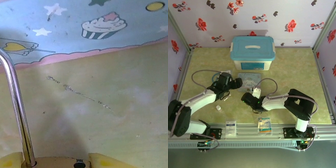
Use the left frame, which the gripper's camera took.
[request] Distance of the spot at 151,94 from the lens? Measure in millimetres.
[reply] Around 98 mm
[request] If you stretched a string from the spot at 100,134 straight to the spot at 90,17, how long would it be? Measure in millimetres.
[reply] Around 56 mm
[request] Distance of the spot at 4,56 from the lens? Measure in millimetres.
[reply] Around 73 mm
